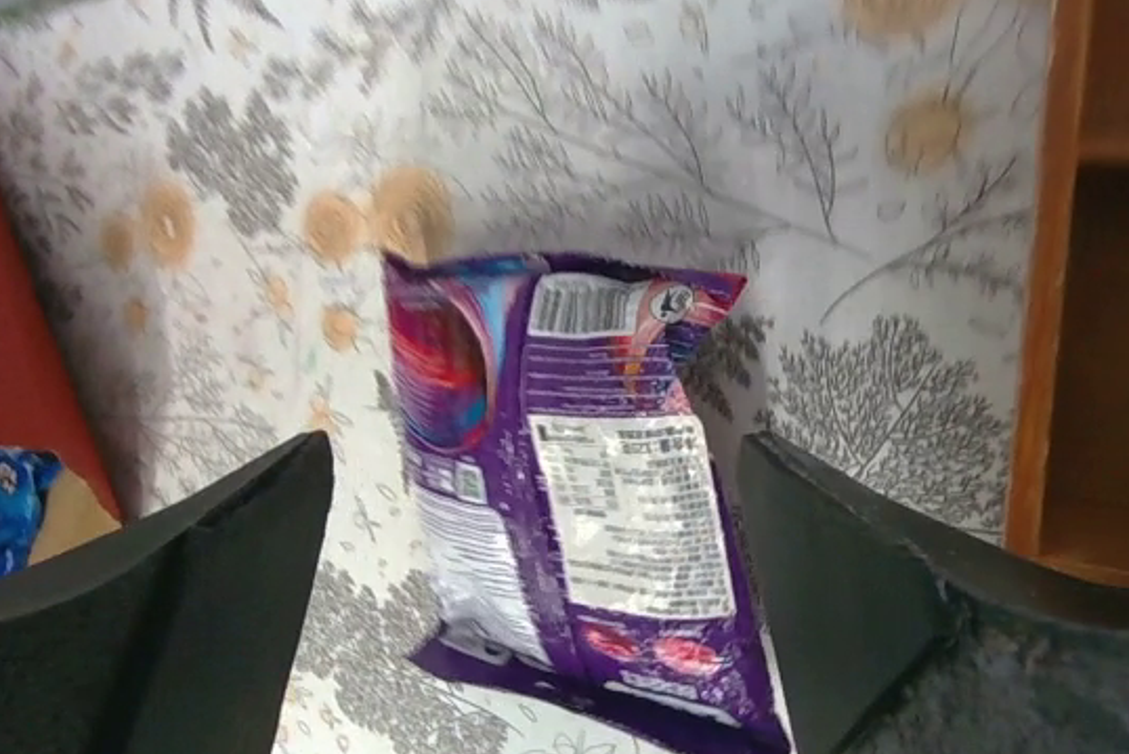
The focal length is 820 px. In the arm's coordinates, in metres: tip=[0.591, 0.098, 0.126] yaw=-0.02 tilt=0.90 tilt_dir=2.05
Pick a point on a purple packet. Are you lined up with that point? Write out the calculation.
Purple packet: at (584, 551)
Where the gripper would land if lowered straight down: (667, 385)
Error right in the image: about -0.026 m
Error up in the image: about -0.050 m
Image right, in the arm's axes = (cos(yaw), sin(yaw)) = (cos(-0.02), sin(-0.02)) = (1.000, -0.020)
Image up, in the arm's axes = (-sin(yaw), cos(yaw)) = (0.020, 1.000)
Move = error right * image right + error up * image up = -0.026 * (1.000, -0.020) + (-0.050) * (0.020, 1.000) = (-0.027, -0.049) m
Goal = tip + move = (0.591, 0.098) + (-0.027, -0.049) = (0.564, 0.049) m
Distance to move = sqrt((-0.027)^2 + (-0.049)^2) = 0.056 m
Lined up (within 0.02 m)? 0.056 >= 0.02, so no
